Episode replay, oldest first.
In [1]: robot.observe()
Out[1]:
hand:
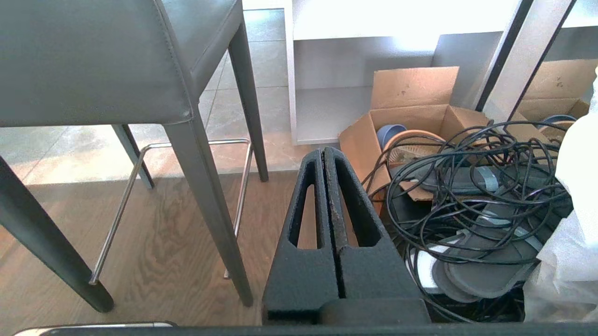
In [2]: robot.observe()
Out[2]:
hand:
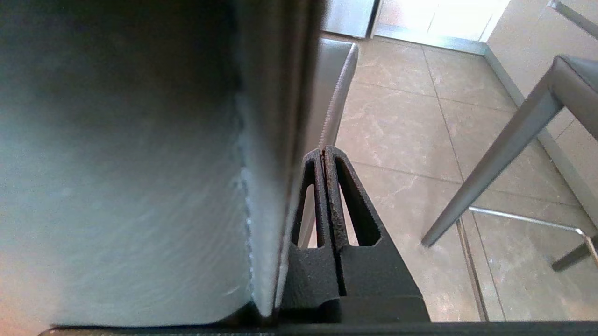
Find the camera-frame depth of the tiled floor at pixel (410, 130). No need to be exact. 134 cm
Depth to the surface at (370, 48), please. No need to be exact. 192 cm
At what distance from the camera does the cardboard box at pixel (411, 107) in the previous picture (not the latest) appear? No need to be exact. 92 cm
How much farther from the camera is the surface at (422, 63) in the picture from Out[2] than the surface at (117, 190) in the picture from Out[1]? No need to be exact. 82 cm
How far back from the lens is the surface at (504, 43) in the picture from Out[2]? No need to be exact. 177 cm
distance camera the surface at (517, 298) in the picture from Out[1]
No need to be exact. 48 cm
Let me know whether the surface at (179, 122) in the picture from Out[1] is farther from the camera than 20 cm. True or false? True
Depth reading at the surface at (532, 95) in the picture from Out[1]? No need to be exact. 94 cm
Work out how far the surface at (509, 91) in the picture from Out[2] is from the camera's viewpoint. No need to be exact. 166 cm
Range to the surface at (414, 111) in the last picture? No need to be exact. 146 cm
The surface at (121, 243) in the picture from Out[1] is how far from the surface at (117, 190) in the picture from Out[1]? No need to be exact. 24 cm
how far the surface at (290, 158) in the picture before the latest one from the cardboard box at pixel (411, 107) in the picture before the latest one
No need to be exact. 45 cm
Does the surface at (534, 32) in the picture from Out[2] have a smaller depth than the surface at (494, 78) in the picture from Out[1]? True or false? False
